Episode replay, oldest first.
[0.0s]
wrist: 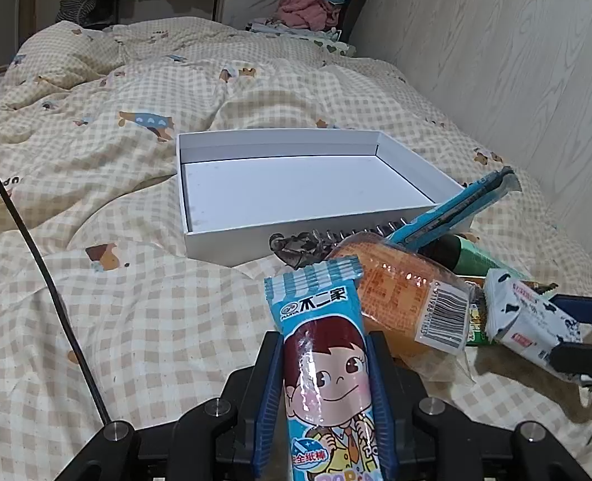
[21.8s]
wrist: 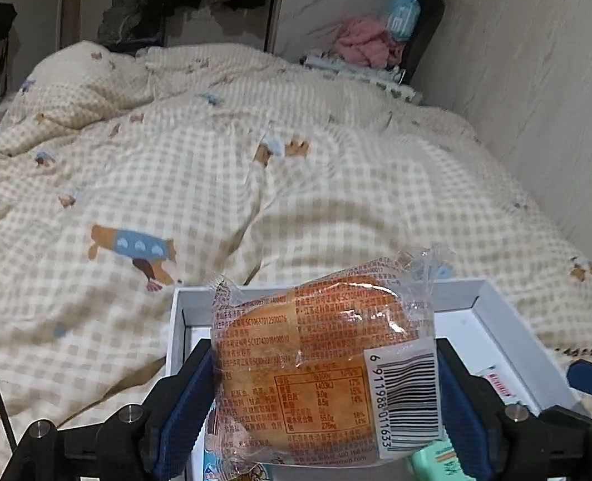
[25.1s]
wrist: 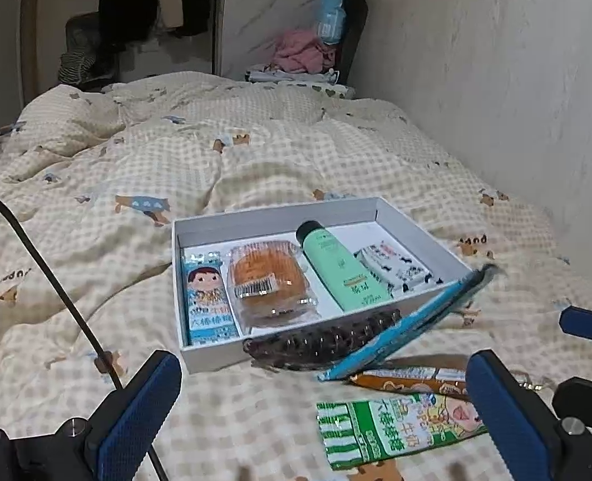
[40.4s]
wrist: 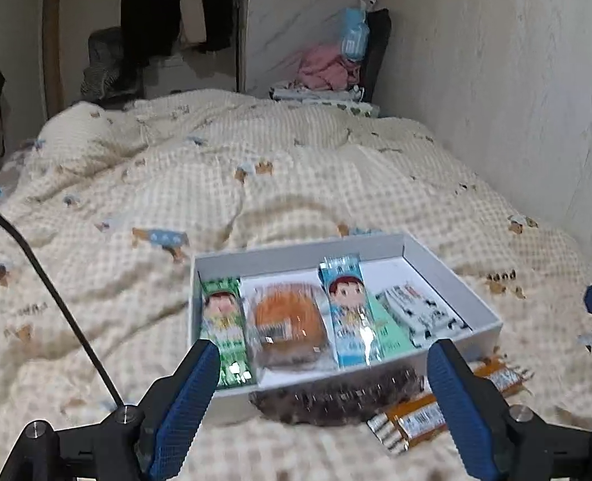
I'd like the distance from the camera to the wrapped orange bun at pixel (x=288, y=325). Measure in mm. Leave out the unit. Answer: 268
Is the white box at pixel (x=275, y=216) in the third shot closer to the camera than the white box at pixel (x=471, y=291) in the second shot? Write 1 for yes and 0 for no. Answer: 0
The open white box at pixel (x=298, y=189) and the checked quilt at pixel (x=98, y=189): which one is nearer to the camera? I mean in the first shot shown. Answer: checked quilt
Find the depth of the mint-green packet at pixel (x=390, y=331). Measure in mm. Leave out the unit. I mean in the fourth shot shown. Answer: 292
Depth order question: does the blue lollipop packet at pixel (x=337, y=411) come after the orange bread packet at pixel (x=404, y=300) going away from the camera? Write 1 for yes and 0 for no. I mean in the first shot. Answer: 0
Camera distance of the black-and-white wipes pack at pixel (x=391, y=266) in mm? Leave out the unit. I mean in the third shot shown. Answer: 331
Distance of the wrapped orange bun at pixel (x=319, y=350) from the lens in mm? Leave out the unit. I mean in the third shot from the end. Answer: 93
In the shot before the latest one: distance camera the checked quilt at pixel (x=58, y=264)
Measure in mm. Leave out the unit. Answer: 284
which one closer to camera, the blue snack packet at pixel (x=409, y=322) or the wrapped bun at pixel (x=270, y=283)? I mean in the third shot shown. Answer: blue snack packet
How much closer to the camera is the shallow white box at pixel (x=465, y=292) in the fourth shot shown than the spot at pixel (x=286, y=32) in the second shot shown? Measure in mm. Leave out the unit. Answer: 1409
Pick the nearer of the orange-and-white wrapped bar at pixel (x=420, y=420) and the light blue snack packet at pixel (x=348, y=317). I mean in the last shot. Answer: orange-and-white wrapped bar
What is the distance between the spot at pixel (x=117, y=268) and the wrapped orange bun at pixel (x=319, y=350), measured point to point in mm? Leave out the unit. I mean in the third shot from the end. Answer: 186
